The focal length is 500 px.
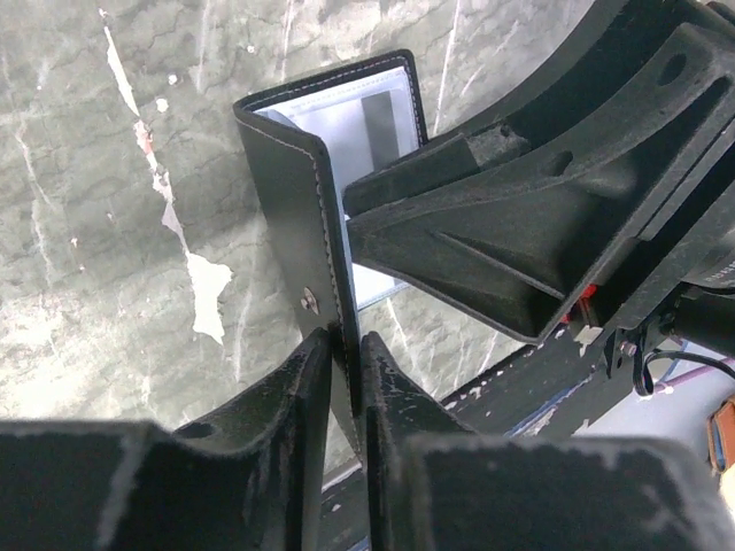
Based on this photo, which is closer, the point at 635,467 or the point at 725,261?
the point at 635,467

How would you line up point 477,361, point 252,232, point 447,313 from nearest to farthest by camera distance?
point 252,232
point 447,313
point 477,361

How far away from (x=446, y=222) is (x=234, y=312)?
9.4cm

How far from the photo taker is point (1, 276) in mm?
150

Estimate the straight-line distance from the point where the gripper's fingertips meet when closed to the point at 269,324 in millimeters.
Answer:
71

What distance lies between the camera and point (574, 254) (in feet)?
0.505

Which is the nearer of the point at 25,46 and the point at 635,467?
the point at 635,467

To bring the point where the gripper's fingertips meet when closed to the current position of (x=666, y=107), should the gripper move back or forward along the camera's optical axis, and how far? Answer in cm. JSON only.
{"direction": "back", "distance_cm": 3.7}

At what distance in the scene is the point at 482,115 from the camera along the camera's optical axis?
0.178 metres

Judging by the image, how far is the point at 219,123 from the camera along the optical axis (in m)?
0.172

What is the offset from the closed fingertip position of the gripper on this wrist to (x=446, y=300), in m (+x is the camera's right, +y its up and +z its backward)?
(0.034, 0.010, -0.026)

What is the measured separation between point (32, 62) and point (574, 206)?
0.527 ft

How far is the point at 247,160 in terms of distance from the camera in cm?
17.1

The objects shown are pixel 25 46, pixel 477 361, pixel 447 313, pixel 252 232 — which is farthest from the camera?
pixel 477 361

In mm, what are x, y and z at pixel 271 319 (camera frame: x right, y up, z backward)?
(-41, -19, -211)

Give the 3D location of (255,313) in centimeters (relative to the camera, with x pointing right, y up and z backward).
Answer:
(-4.6, -1.6, -20.6)

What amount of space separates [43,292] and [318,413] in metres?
0.106

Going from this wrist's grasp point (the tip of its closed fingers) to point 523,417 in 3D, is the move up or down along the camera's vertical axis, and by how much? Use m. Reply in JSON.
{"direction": "down", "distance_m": 0.084}

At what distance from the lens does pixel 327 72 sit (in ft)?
0.614

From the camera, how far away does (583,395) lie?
394 millimetres

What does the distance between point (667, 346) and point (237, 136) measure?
43.6 centimetres

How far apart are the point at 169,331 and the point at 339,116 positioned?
0.105 m

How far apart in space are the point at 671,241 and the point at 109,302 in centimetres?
18.0

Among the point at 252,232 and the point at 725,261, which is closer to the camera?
the point at 725,261

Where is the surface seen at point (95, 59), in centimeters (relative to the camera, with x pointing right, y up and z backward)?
(-8.1, 6.4, -14.6)

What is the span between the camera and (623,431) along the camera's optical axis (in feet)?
1.553

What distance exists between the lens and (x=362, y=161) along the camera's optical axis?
0.209m
